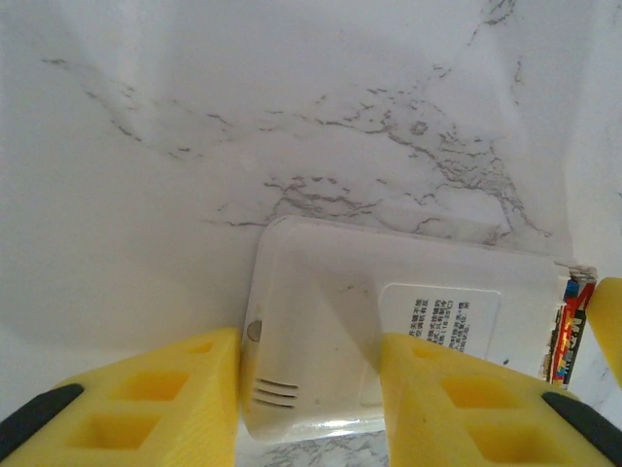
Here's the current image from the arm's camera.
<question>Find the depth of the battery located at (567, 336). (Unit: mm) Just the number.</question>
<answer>129</answer>
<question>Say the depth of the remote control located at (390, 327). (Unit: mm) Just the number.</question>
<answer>90</answer>
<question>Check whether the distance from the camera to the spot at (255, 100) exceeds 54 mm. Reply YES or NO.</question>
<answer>YES</answer>
